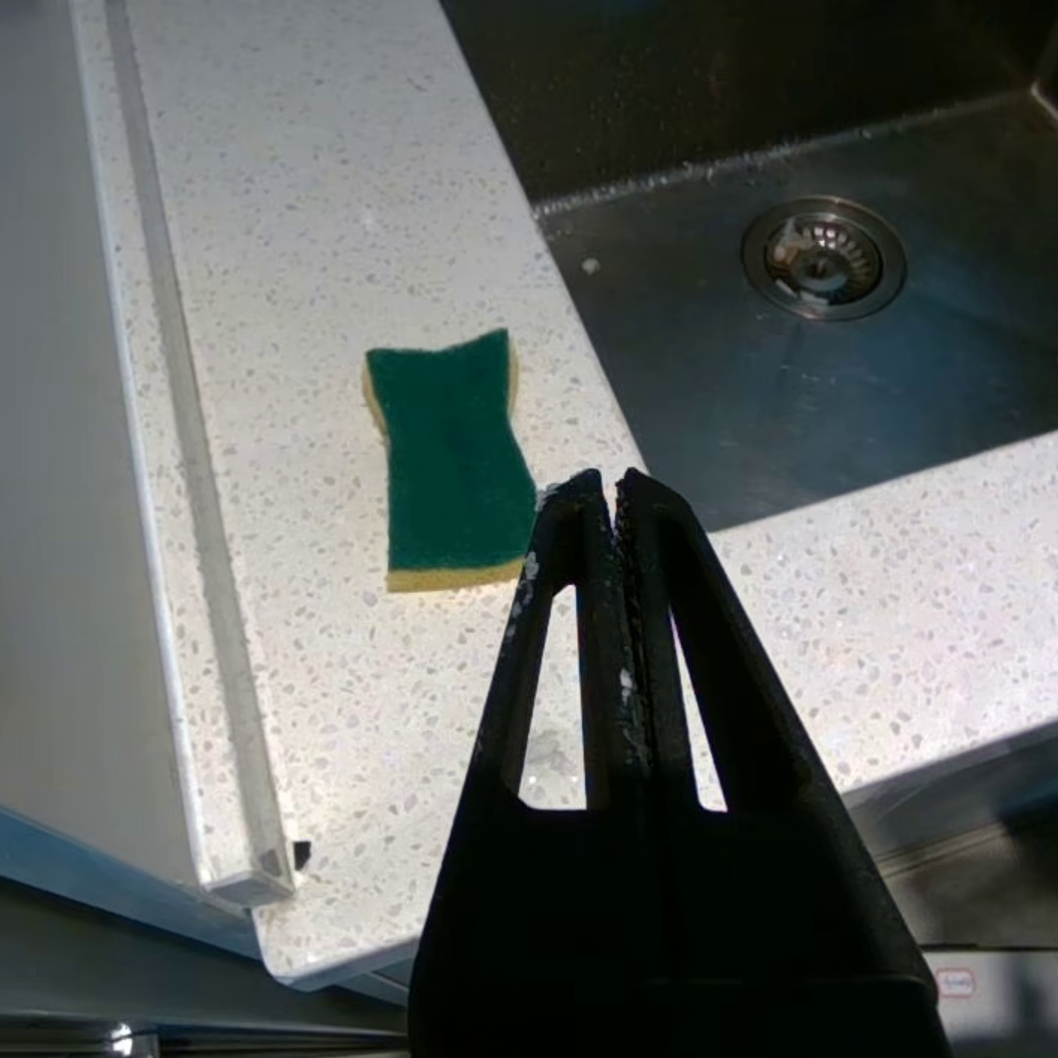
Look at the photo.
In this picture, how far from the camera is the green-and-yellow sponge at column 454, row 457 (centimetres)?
36.1
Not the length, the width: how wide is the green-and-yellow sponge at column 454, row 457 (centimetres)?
5.0
